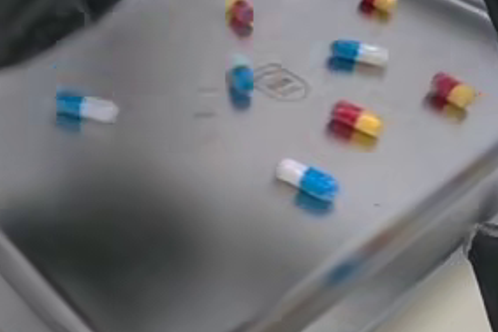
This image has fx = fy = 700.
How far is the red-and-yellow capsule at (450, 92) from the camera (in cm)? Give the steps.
True size ≈ 1.6 cm
Edges: (431, 82), (470, 102)
Apparent size = √((470 − 431)² + (102 − 82)²) = 44 px
Distance from the camera = focal length × true size ÷ apparent size = 700 × 1.6 ÷ 44 = 25.5 cm
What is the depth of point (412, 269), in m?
0.163
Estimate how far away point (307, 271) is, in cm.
19.4
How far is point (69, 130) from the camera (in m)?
0.232
